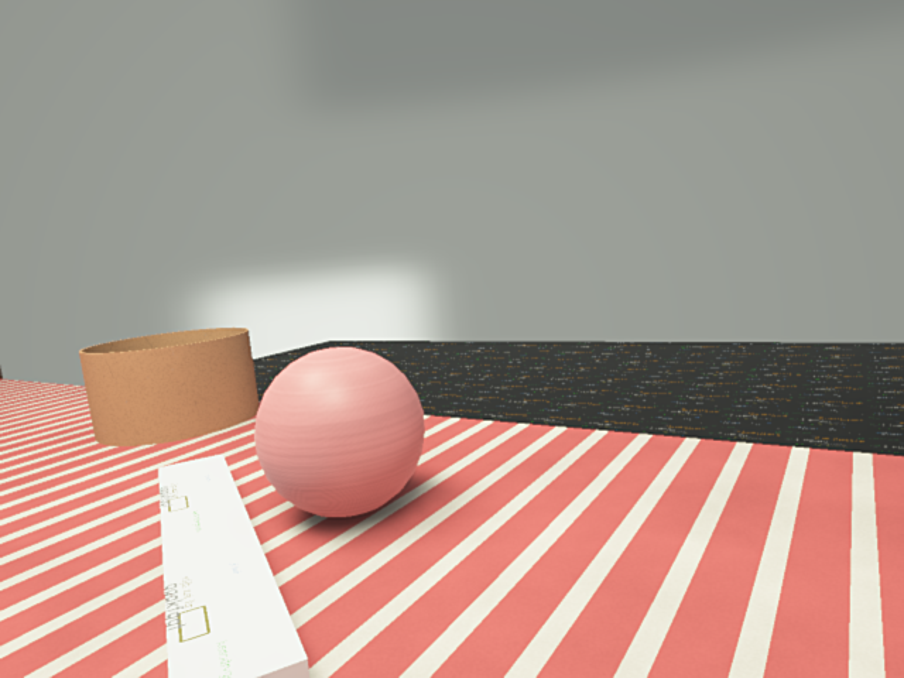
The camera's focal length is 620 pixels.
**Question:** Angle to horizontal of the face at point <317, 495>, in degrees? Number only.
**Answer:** 64

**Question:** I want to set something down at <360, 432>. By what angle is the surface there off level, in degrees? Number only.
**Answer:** 77

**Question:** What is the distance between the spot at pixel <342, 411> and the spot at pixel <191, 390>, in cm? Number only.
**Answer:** 20.7

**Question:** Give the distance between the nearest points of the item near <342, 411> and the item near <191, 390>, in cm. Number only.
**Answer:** 14.6

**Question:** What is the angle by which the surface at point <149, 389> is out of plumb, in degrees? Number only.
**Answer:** 0

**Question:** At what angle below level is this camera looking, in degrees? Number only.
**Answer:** 8

